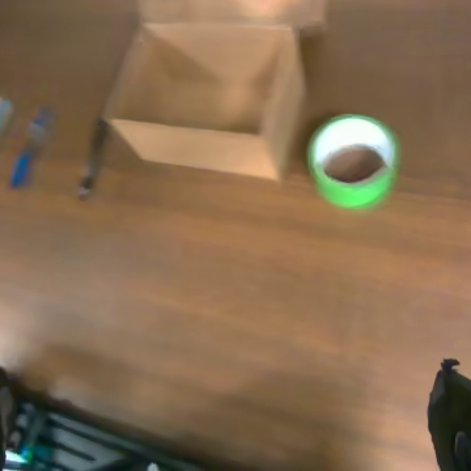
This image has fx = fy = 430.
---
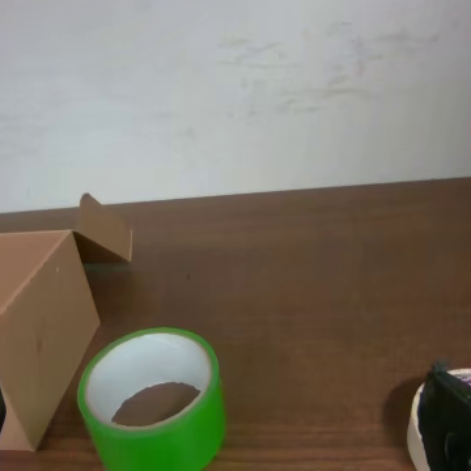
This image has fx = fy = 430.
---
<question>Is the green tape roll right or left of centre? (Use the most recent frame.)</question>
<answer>left</answer>
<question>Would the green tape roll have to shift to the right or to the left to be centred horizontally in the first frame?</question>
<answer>left</answer>
